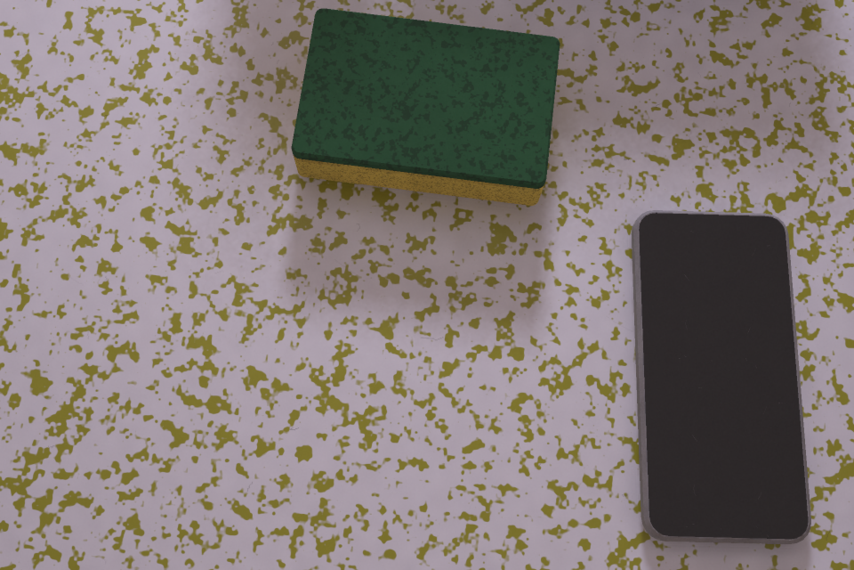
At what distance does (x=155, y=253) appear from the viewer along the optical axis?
44.8cm

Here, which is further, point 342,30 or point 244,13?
point 244,13

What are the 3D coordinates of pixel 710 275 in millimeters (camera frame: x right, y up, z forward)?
(127, 4, 442)

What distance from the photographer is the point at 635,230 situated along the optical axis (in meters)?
0.448

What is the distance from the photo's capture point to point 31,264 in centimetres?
44.5

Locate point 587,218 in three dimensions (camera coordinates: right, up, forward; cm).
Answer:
(7.5, 3.1, 45.7)

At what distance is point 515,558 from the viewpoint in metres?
0.415

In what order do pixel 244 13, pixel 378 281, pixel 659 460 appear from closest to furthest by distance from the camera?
pixel 659 460 → pixel 378 281 → pixel 244 13

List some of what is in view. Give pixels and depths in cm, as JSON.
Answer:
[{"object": "phone", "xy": [718, 379], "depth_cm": 42.9}]

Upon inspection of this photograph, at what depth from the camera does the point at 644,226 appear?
0.448 meters

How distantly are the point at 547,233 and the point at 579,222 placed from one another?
0.016 metres

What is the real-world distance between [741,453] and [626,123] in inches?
6.38

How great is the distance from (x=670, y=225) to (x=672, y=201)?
17 millimetres

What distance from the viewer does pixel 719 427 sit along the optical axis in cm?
42.4

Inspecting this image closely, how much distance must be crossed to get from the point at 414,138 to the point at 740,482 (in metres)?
0.204

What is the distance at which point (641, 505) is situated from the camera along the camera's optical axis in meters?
0.418

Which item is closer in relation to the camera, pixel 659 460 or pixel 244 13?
pixel 659 460

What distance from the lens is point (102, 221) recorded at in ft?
1.482
